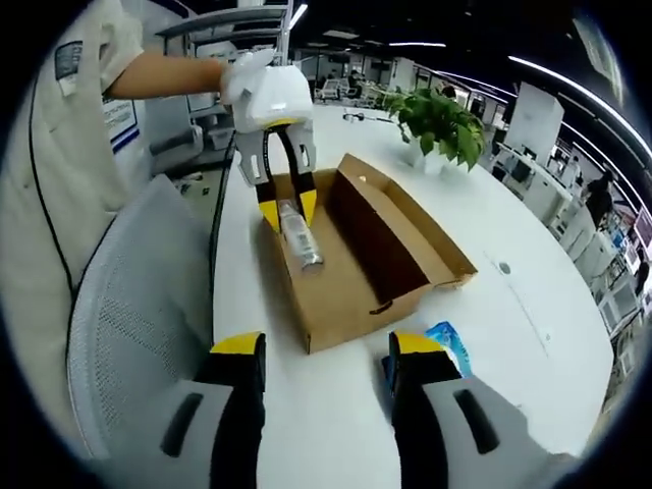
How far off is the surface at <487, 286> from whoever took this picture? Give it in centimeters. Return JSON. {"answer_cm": 33.8}
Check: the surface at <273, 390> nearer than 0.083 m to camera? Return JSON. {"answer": false}
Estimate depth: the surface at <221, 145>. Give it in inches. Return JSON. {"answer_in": 82.5}
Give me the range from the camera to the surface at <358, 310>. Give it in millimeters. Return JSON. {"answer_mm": 292}
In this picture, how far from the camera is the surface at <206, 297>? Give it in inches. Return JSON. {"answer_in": 12.4}
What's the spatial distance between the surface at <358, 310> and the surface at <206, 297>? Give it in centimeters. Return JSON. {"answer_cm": 25.0}
